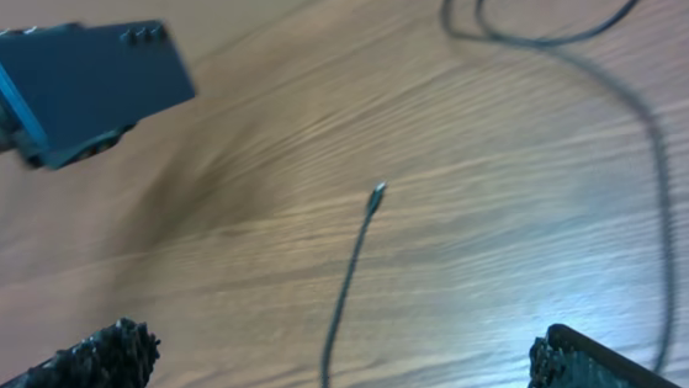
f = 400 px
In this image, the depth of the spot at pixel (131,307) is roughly 51.8 cm.
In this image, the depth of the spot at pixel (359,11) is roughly 54.7 cm.
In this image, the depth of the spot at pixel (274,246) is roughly 43.4 cm.
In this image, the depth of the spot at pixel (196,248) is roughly 50.1 cm.
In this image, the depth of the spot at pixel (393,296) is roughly 33.7 cm.
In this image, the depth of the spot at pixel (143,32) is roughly 34.1 cm.
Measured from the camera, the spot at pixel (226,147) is 56.9 cm away.
